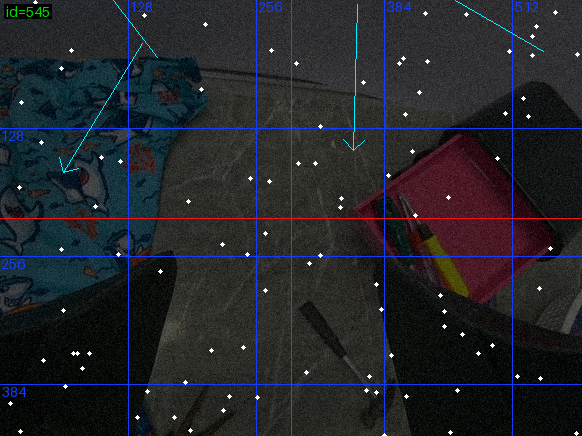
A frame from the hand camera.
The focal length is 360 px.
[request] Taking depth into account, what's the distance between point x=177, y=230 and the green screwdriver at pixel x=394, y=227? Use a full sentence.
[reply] Point x=177, y=230 and the green screwdriver at pixel x=394, y=227 are 0.269 meters apart.
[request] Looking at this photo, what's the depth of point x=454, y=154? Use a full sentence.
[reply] Point x=454, y=154 lies at roughly 0.452 meters from the camera.
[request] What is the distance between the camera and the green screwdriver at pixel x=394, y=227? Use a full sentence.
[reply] The depth of the green screwdriver at pixel x=394, y=227 is 0.418 meters.
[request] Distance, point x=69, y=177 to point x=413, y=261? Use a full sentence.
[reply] The real-world distance between point x=69, y=177 and point x=413, y=261 is approximately 0.415 meters.
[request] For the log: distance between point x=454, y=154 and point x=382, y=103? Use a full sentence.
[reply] The direct distance between point x=454, y=154 and point x=382, y=103 works out to 0.238 meters.
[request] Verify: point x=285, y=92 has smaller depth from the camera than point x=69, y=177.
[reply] no
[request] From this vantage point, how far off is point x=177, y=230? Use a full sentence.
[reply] Point x=177, y=230 lies at roughly 0.456 meters from the camera.
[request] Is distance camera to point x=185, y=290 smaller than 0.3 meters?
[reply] no
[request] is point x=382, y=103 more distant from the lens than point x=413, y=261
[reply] yes
